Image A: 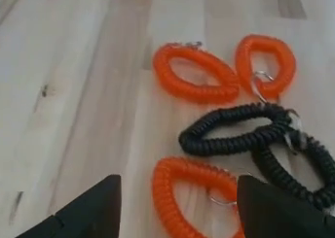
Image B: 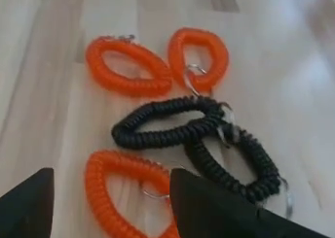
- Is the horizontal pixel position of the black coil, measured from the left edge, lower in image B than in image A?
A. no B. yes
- B.
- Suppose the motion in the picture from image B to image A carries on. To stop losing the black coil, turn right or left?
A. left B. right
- B.
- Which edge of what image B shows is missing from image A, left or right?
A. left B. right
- B.
